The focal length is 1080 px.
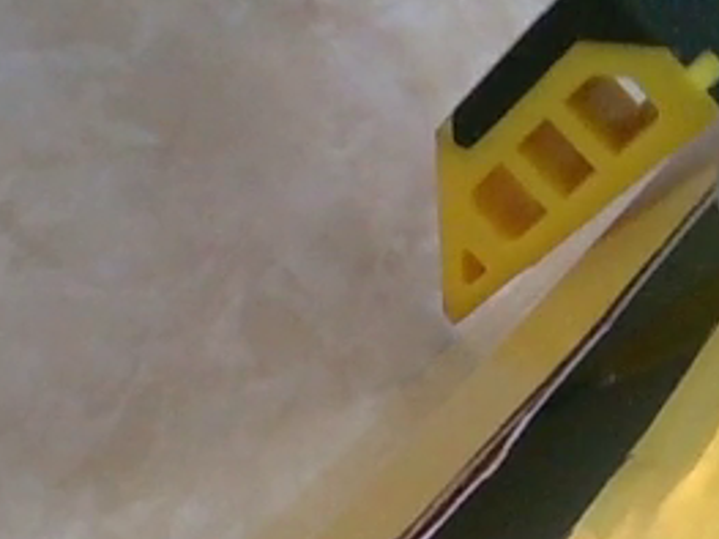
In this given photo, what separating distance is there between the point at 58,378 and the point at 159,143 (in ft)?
0.262

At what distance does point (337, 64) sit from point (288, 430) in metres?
0.128

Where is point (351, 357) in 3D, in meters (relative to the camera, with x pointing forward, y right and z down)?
(0.309, -0.003, 0.025)

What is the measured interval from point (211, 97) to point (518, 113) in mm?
173

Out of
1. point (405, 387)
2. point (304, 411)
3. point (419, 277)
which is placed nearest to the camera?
point (304, 411)

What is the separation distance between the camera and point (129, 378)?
0.270 metres

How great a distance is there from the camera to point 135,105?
0.308 m

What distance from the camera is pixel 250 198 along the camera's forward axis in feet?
1.032

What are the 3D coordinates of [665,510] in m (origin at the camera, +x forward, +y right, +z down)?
(0.140, 0.038, 0.031)

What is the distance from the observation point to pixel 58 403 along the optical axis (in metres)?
0.258

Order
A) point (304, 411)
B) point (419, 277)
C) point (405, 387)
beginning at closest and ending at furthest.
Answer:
point (304, 411)
point (405, 387)
point (419, 277)

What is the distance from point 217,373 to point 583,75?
15.3cm

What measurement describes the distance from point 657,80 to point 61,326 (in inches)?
6.56

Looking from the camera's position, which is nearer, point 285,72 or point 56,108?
point 56,108

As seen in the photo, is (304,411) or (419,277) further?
(419,277)

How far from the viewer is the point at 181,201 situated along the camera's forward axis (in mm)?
302

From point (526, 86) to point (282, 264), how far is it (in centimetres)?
15.5

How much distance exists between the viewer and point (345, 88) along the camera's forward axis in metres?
0.352

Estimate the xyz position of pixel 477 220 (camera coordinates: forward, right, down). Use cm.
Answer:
(17.7, 1.8, -0.7)

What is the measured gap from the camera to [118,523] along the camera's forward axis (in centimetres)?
25.3

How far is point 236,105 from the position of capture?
0.327 meters

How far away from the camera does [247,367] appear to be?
0.950ft
